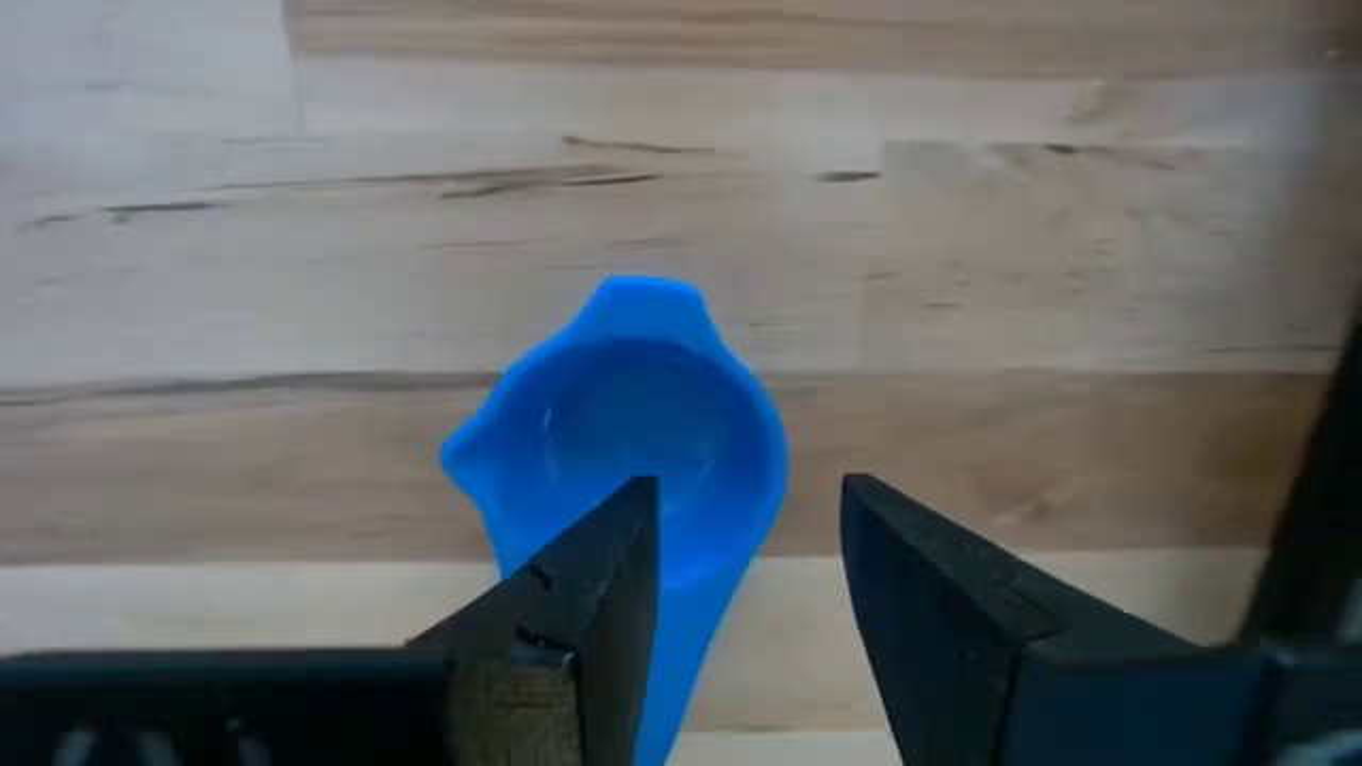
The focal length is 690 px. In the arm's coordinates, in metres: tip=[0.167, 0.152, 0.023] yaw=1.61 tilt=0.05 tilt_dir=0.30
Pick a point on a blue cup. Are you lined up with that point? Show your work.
Blue cup: pixel (620, 456)
Spot straight below the gripper: (750, 452)
Offset right in the picture: about -0.024 m
Offset up in the picture: about -0.006 m
Picture right, in the arm's axes = (cos(yaw), sin(yaw)) = (cos(1.61), sin(1.61)) = (-0.039, 0.999)
Picture up, in the arm's axes = (-sin(yaw), cos(yaw)) = (-0.999, -0.039)
Move = offset right * picture right + offset up * picture up = -0.024 * (-0.039, 0.999) + (-0.006) * (-0.999, -0.039) = (0.007, -0.024) m
Goal = tip + move = (0.167, 0.152) + (0.007, -0.024) = (0.174, 0.128) m
Length of the move = sqrt(0.007^2 + (-0.024)^2) = 0.025 m
Lined up (within 0.02 m)? 0.025 >= 0.02, so no
